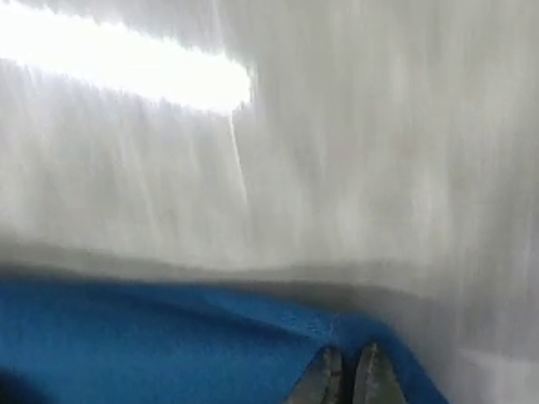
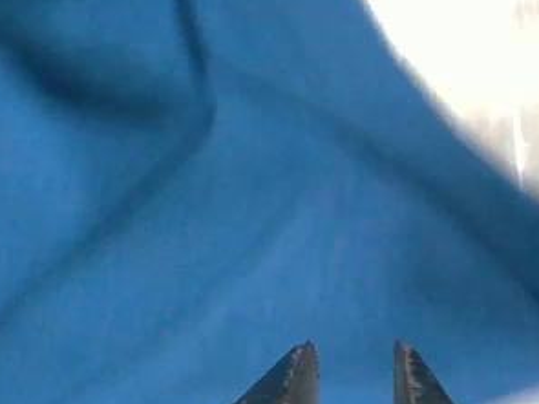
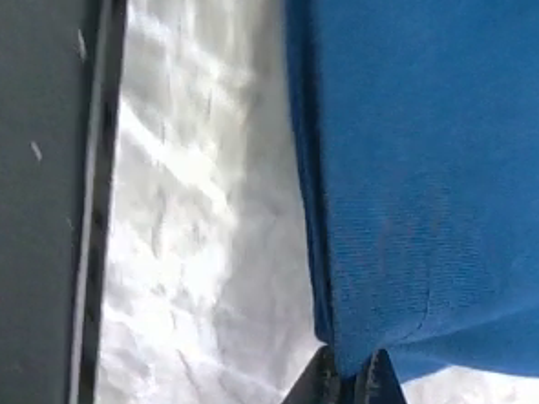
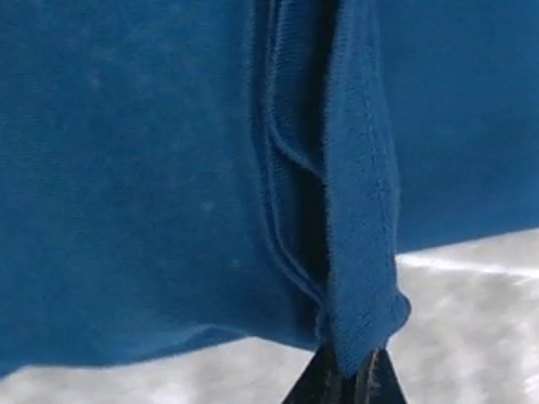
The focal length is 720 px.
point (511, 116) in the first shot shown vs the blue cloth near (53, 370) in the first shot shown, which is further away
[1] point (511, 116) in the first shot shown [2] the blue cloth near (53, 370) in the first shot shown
2
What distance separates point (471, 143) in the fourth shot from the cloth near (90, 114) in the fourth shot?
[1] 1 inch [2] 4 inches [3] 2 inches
2
